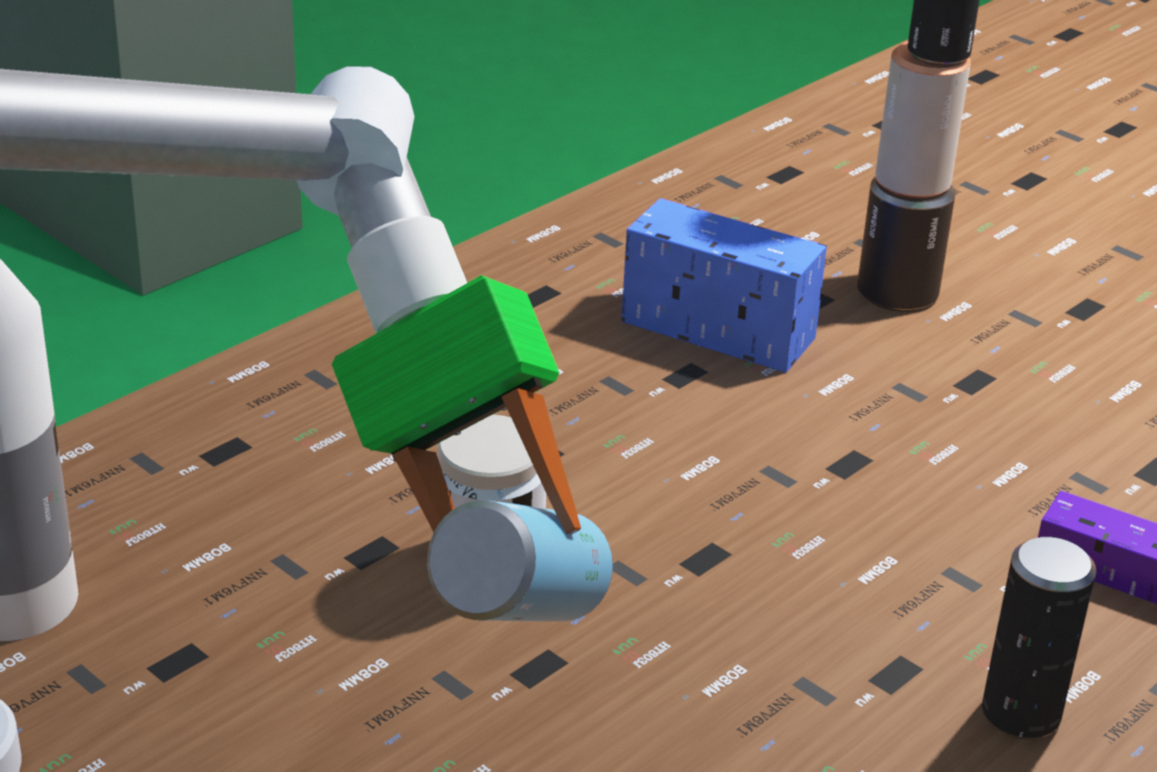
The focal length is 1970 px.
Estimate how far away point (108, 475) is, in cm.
151.0
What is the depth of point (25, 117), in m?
1.008
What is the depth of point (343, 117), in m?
1.169
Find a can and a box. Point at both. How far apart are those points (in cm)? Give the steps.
Can: at (904, 249), depth ≈ 171.5 cm
Box: at (722, 284), depth ≈ 165.1 cm
Offset in the image plane ≈ 16.6 cm
Depth offset = 171.5 - 165.1 = 6.4 cm
Distance = √(offset in the image plane² + depth offset²) = √(16.6² + 6.4²) = 17.8 cm
